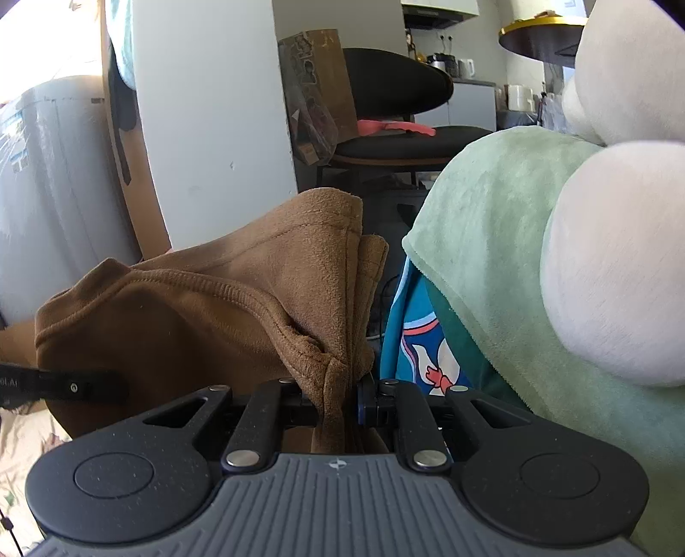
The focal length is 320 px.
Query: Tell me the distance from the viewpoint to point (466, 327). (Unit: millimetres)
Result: 217
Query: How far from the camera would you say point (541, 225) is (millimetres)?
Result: 157
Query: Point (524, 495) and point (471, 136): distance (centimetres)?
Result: 78.5
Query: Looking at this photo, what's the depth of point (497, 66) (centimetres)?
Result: 223.9
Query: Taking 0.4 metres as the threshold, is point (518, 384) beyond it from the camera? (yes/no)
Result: No.
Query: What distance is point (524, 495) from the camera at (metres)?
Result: 0.042
